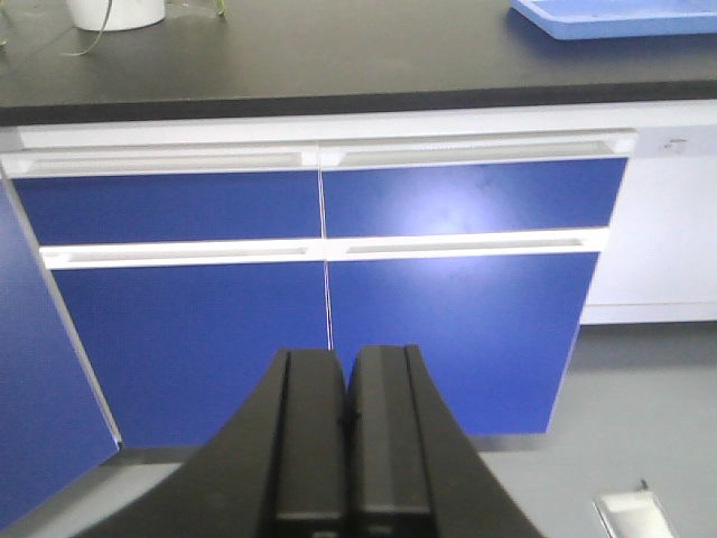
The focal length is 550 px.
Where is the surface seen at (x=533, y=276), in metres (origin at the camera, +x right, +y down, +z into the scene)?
(0.272, 0.045, 0.797)

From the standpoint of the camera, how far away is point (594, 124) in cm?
65.4

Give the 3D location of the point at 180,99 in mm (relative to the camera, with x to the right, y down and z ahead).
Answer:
(-182, -162, 614)

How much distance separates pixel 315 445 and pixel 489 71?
0.634 metres

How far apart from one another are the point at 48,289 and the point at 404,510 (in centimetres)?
84.2

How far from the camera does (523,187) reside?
71.5cm

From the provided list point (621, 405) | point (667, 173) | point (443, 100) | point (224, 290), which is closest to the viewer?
point (443, 100)

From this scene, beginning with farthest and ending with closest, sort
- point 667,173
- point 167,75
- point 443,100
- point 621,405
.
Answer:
1. point 621,405
2. point 667,173
3. point 167,75
4. point 443,100

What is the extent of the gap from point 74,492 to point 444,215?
887 millimetres

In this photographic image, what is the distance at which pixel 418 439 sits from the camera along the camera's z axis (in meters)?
0.087

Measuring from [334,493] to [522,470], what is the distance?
3.640 ft

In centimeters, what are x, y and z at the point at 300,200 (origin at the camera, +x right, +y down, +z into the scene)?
(-5.8, -5.9, 72.0)

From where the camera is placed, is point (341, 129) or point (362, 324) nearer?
point (341, 129)

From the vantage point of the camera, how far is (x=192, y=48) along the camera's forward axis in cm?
75.6

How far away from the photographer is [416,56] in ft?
2.292

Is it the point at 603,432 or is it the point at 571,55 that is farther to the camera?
the point at 603,432

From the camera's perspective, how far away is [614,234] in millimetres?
1172

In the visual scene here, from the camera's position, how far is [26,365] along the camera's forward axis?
2.677ft

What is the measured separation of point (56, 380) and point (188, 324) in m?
0.231

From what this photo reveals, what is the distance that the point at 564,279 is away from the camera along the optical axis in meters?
0.802

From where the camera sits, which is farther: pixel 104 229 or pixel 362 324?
pixel 362 324

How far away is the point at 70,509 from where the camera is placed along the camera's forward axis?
103.2 cm

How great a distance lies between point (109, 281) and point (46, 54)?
1.056 ft
